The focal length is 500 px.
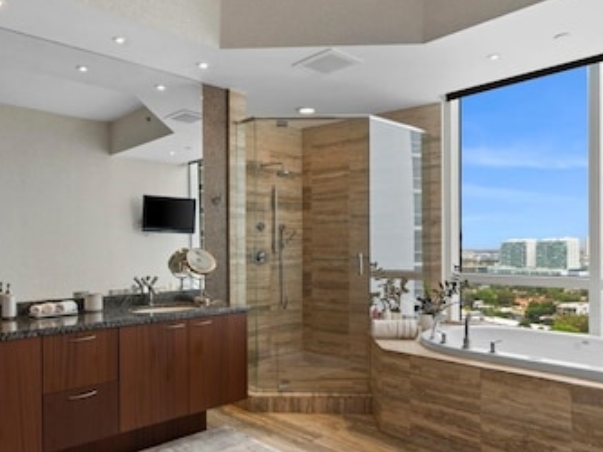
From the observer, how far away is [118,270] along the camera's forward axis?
3.25 m

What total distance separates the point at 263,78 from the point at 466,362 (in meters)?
2.38

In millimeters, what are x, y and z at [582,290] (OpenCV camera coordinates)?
(1952, 457, 3551)

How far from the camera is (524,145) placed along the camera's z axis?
392cm

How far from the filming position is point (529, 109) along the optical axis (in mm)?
3900

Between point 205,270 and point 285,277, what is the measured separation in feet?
2.76

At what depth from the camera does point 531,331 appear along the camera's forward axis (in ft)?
12.0

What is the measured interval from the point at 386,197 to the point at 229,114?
1.48m

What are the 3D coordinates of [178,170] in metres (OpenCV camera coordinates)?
(-0.91, -0.40, 3.59)

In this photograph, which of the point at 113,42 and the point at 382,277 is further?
the point at 382,277

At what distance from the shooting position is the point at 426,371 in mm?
3038

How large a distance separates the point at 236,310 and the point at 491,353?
5.35ft

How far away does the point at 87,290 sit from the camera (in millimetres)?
3079

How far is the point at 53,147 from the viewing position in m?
2.98

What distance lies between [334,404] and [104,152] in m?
2.38

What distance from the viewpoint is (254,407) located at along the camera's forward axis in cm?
364

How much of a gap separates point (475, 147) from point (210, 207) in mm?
2233

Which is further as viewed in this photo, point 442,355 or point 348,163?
point 348,163

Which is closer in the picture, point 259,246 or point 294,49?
point 294,49

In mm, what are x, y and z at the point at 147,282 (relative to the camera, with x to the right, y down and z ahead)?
(-1078, 401, 3380)

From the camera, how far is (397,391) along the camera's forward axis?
3164 mm
